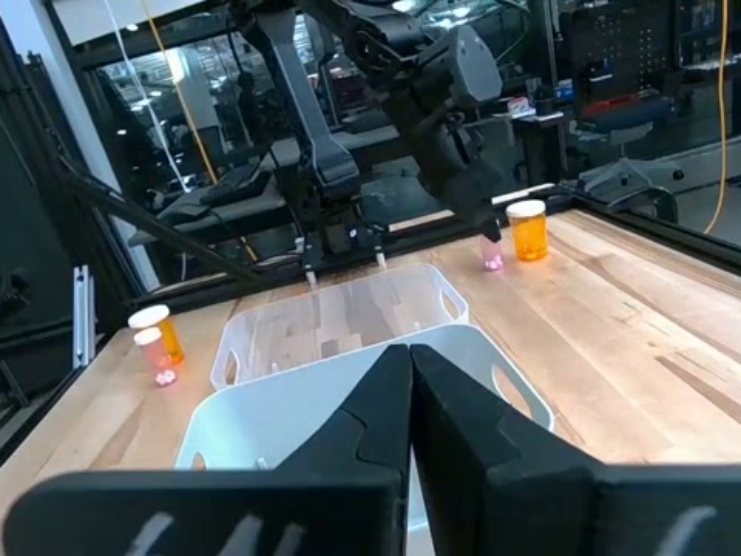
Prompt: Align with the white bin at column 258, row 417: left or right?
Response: Left.

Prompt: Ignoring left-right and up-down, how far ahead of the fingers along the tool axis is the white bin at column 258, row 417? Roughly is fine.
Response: 19 cm.

